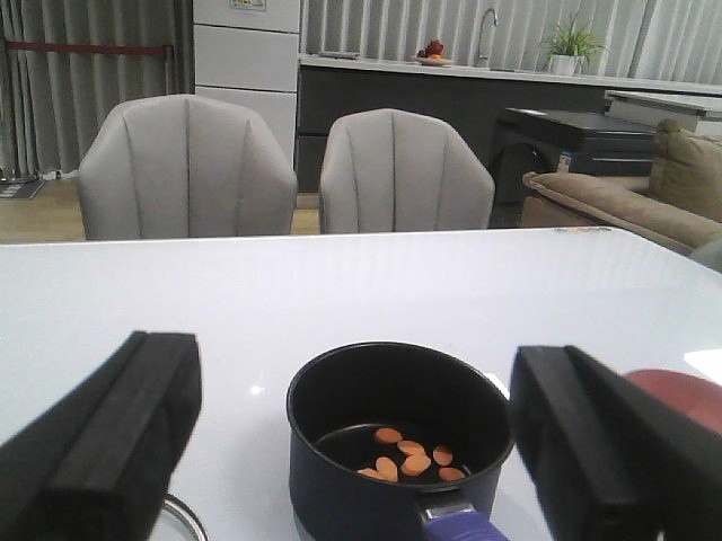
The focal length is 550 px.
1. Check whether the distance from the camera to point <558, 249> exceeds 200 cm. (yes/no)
no
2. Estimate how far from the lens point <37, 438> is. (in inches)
2.9 in
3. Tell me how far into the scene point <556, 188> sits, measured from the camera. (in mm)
1812 mm
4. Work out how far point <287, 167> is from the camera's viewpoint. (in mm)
1307 mm
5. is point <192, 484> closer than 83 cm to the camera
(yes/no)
yes
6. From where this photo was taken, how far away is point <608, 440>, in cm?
8.0 cm
